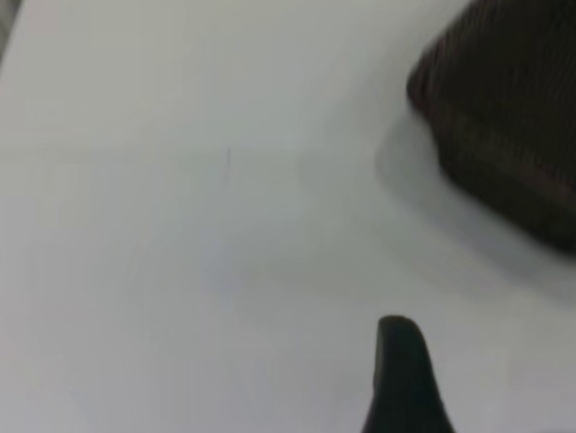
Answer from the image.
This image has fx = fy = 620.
Question: How far is it from the basket near (525, 121) over to pixel (316, 188)? No need to be exact.
Answer: 0.18 m

Question: Please tell me the depth of the basket near (525, 121) as seen from the camera. No need to be exact.
Answer: 0.52 m

Question: Is the distance from the camera to pixel (352, 60) smaller than the distance from the camera to pixel (451, 220)?
Answer: No

Question: is the camera less than 0.39 m away from pixel (141, 211)
Answer: No

Question: depth from camera for pixel (316, 188)
No need to be exact.
Answer: 0.51 m

Question: Q: distance between pixel (275, 390) and pixel (22, 239)? No need to be exact.
Answer: 0.23 m

